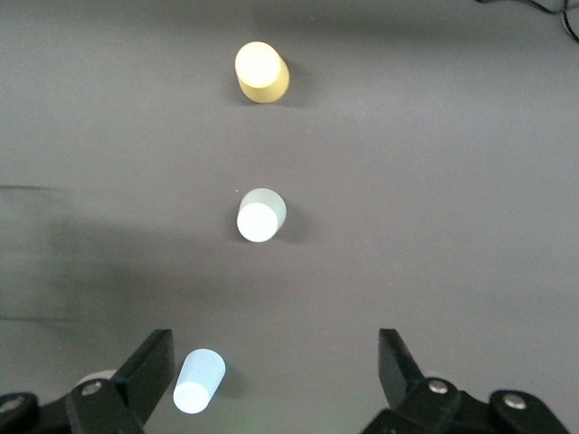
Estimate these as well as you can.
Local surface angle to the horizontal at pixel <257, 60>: 1 degree
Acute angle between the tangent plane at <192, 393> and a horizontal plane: 2 degrees
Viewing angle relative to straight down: 11 degrees
